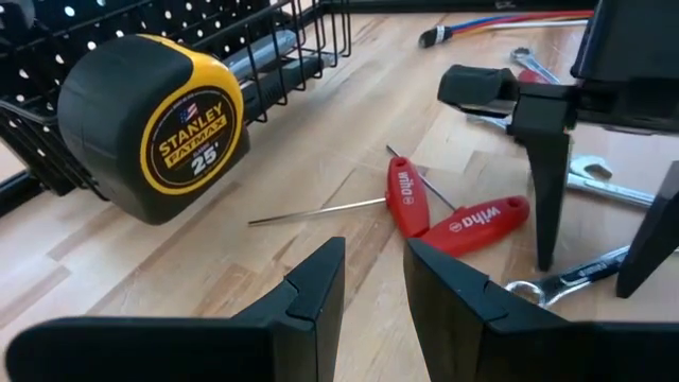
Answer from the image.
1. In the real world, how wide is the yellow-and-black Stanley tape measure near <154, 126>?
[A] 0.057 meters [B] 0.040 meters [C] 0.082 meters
C
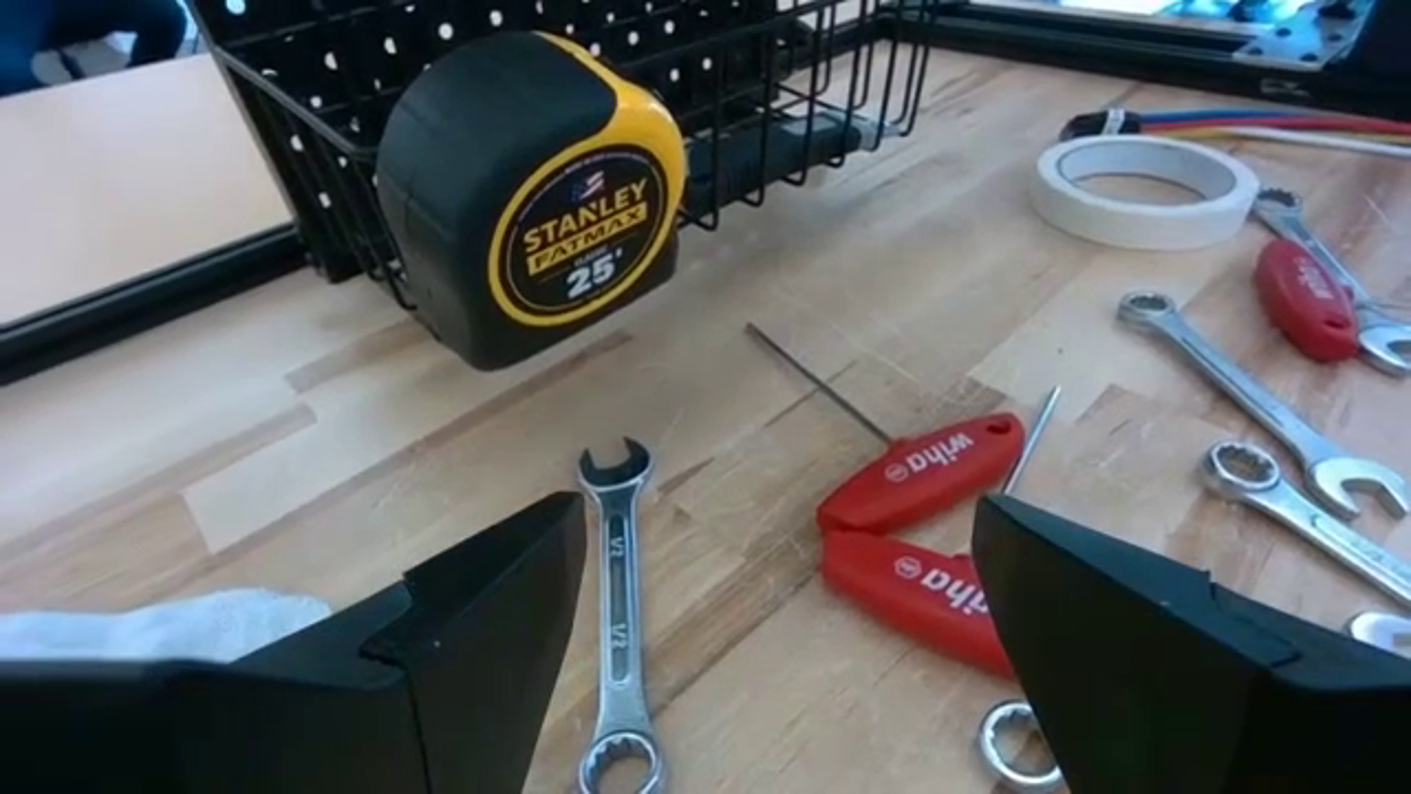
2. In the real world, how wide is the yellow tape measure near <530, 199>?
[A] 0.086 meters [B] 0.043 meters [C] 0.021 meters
A
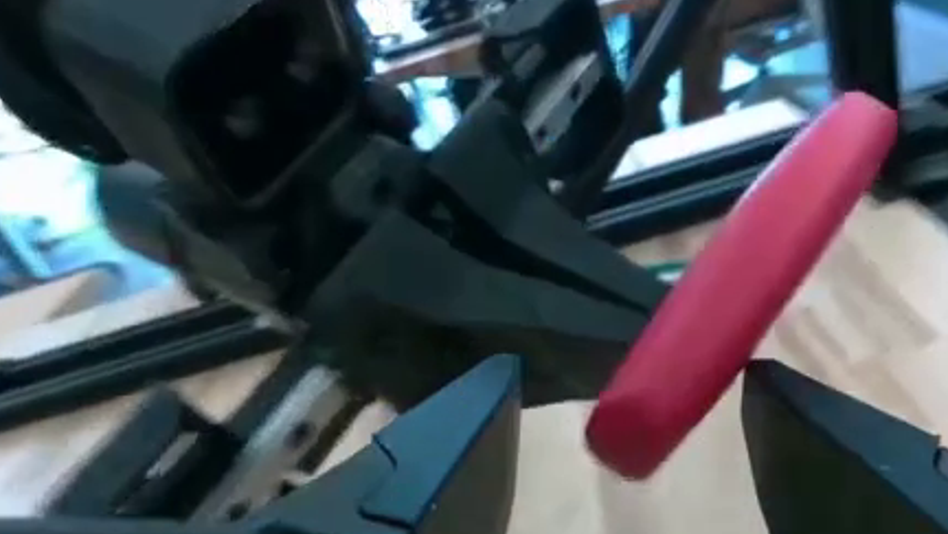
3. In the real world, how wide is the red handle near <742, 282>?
0.013 meters
